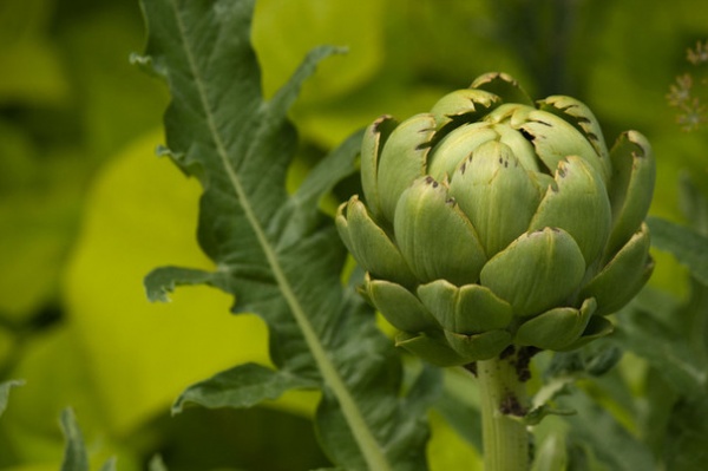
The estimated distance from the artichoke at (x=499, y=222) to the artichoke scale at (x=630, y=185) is 49 millimeters.
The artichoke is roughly 94 millimeters across.
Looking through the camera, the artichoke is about 518 millimeters away.
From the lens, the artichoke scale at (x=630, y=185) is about 539 millimeters away.
